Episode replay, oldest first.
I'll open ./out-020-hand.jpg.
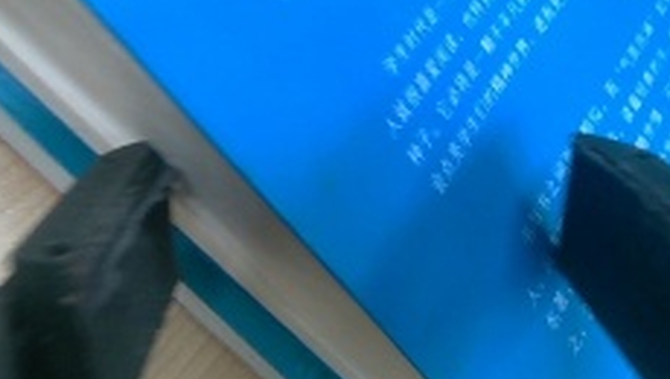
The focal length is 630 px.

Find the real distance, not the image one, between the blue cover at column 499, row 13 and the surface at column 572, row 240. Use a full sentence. The distance from the blue cover at column 499, row 13 to the surface at column 572, row 240 is 51 mm.
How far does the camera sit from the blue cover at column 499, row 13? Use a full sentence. In this image, the depth of the blue cover at column 499, row 13 is roughly 126 mm.
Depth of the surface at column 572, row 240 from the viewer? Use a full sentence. The surface at column 572, row 240 sits 98 mm from the camera.
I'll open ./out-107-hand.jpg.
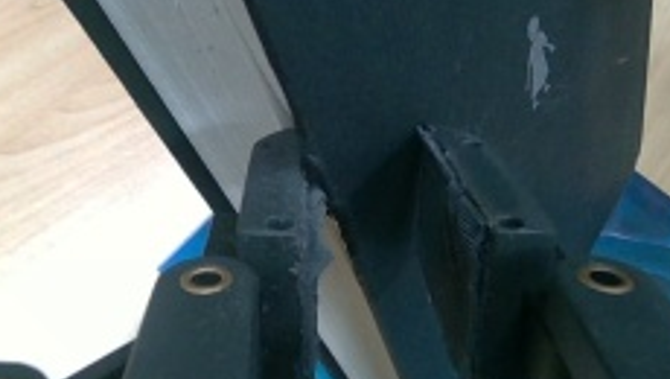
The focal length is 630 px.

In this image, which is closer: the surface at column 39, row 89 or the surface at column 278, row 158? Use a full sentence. For the surface at column 39, row 89 versus the surface at column 278, row 158, closer to the camera is the surface at column 278, row 158.
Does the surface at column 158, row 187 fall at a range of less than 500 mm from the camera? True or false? true
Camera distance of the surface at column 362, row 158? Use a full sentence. The image puts the surface at column 362, row 158 at a depth of 92 mm.
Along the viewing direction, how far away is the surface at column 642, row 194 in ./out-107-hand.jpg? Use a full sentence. The estimated depth of the surface at column 642, row 194 in ./out-107-hand.jpg from the camera is 277 mm.
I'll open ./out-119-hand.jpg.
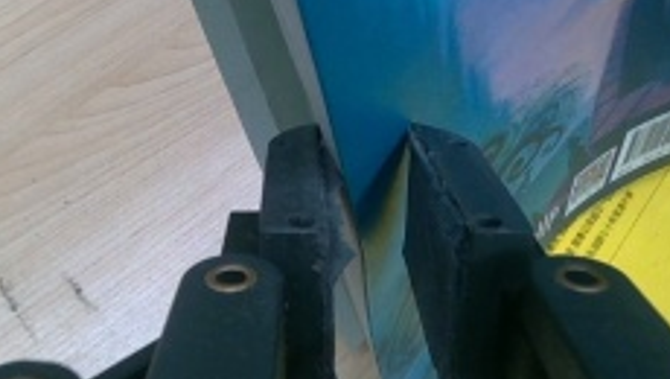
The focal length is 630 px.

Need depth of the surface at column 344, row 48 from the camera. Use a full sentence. The camera sees the surface at column 344, row 48 at a depth of 86 mm.
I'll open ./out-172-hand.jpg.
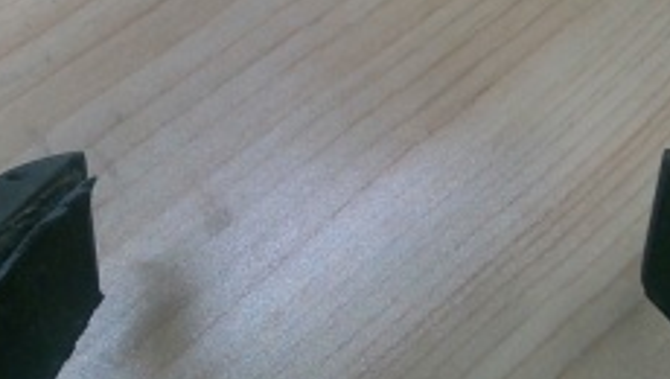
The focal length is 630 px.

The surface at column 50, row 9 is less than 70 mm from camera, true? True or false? false
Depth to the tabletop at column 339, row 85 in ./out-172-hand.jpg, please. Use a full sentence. The range from the camera to the tabletop at column 339, row 85 in ./out-172-hand.jpg is 137 mm.
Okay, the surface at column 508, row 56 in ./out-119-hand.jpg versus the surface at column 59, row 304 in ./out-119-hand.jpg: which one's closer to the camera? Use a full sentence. Comparing the surface at column 508, row 56 in ./out-119-hand.jpg and the surface at column 59, row 304 in ./out-119-hand.jpg, the smaller distance from the camera belongs to the surface at column 508, row 56 in ./out-119-hand.jpg.
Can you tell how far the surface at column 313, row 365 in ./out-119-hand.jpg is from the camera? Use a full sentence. The range from the camera to the surface at column 313, row 365 in ./out-119-hand.jpg is 80 mm.
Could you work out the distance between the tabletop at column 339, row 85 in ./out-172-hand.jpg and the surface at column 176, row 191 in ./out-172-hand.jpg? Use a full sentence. The estimated distance from the surface at column 176, row 191 in ./out-172-hand.jpg to the tabletop at column 339, row 85 in ./out-172-hand.jpg is 41 mm.
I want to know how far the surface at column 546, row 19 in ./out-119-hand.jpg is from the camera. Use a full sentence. The distance from the camera to the surface at column 546, row 19 in ./out-119-hand.jpg is 130 mm.
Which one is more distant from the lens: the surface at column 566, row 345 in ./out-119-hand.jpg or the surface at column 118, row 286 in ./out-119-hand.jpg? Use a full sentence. Between the surface at column 566, row 345 in ./out-119-hand.jpg and the surface at column 118, row 286 in ./out-119-hand.jpg, the greater distance from the camera belongs to the surface at column 118, row 286 in ./out-119-hand.jpg.
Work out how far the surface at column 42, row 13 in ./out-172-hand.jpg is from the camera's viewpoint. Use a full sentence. The depth at the surface at column 42, row 13 in ./out-172-hand.jpg is 140 mm.
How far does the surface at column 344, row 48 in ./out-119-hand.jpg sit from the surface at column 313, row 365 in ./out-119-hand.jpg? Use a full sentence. The straight-line distance between the surface at column 313, row 365 in ./out-119-hand.jpg and the surface at column 344, row 48 in ./out-119-hand.jpg is 42 mm.
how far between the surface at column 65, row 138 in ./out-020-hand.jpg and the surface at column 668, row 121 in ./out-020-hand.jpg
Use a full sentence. Between the surface at column 65, row 138 in ./out-020-hand.jpg and the surface at column 668, row 121 in ./out-020-hand.jpg, the distance is 140 mm.
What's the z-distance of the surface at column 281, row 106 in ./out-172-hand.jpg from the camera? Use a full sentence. Relative to the camera, the surface at column 281, row 106 in ./out-172-hand.jpg sits at a depth of 135 mm.
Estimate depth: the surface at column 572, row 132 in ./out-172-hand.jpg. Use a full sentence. The surface at column 572, row 132 in ./out-172-hand.jpg lies at roughly 137 mm from the camera.
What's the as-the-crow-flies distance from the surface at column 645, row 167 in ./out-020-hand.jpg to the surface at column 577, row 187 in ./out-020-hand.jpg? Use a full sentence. The real-world distance between the surface at column 645, row 167 in ./out-020-hand.jpg and the surface at column 577, row 187 in ./out-020-hand.jpg is approximately 11 mm.
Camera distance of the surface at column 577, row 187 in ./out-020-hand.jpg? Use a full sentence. Measured from the camera, the surface at column 577, row 187 in ./out-020-hand.jpg is 95 mm away.
